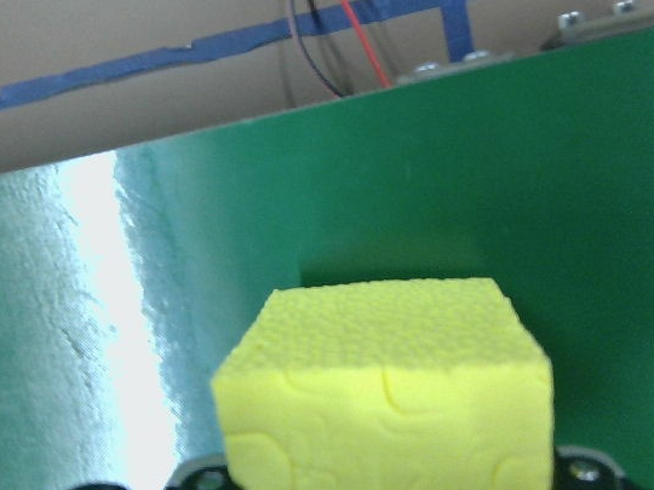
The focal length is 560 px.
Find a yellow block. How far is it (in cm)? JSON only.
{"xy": [378, 391], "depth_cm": 10.5}
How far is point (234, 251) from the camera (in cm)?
16.8
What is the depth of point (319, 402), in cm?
10.6
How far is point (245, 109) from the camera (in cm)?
23.4
